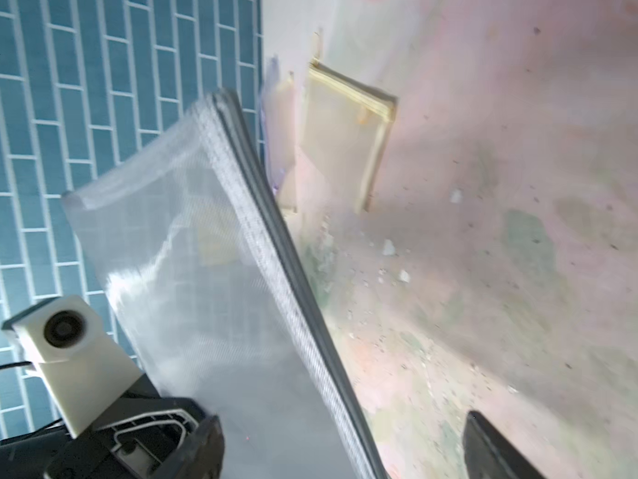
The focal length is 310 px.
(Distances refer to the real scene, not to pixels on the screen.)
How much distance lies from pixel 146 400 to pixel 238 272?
0.369ft

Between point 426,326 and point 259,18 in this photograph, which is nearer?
point 426,326

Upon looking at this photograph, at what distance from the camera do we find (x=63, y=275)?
65.2 cm

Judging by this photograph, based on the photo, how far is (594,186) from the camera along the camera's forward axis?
161 millimetres

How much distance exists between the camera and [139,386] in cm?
18.0

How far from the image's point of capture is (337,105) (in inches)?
16.20

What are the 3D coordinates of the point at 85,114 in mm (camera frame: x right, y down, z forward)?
(-443, -221, 623)

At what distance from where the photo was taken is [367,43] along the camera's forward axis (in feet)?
1.131

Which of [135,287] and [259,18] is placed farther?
[259,18]

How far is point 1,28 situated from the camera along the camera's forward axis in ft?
1.827

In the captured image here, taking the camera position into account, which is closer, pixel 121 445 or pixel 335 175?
pixel 121 445

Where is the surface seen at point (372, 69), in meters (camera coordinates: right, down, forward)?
(0.059, -0.171, 0.340)

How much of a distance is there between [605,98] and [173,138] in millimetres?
207

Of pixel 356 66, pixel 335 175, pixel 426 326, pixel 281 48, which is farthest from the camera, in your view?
pixel 281 48

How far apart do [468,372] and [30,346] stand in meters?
0.284

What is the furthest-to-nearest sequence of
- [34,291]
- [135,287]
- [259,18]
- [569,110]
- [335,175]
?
[259,18] > [34,291] > [335,175] > [569,110] > [135,287]

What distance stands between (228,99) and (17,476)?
0.813ft

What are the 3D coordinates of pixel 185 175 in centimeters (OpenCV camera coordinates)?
(-4.5, -2.0, 10.8)

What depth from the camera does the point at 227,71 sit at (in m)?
0.716

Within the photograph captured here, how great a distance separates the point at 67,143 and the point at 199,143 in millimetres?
694

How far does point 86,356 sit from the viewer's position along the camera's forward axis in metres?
0.178

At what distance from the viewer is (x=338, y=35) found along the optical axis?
0.400 meters

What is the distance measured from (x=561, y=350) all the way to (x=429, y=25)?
0.252 meters
